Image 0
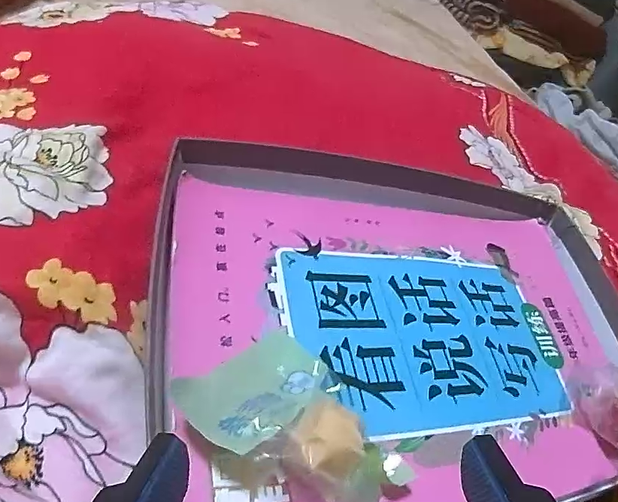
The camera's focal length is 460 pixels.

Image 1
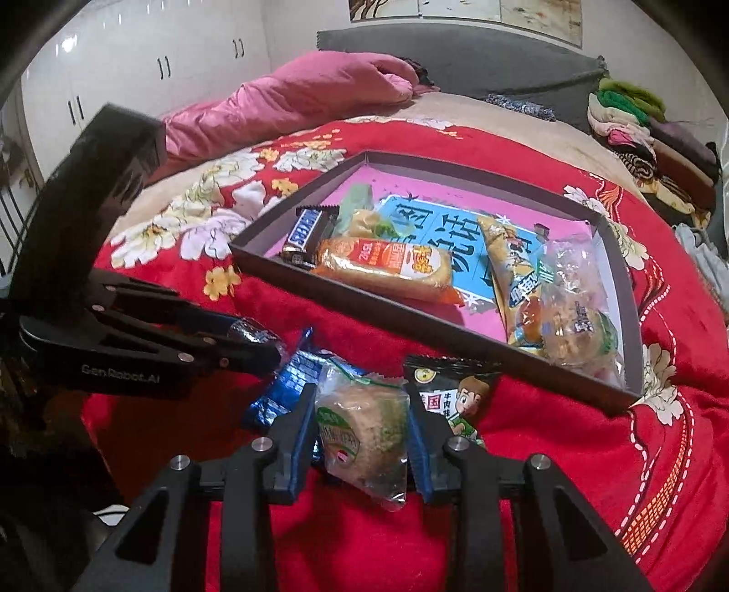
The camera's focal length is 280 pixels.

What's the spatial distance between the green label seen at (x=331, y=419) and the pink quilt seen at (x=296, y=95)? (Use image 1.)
approx. 79.0 cm

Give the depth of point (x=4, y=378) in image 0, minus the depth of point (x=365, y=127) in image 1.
-30.2 cm

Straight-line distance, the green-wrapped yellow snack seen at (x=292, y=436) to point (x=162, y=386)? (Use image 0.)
approx. 5.6 cm

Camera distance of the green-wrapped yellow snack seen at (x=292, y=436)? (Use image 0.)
approx. 15.4 cm

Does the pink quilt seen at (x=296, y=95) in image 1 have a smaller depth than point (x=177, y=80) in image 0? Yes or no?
no

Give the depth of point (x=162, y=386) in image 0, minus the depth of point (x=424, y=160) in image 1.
-11.4 cm

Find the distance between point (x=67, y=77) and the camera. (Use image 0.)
approx. 33.0 cm

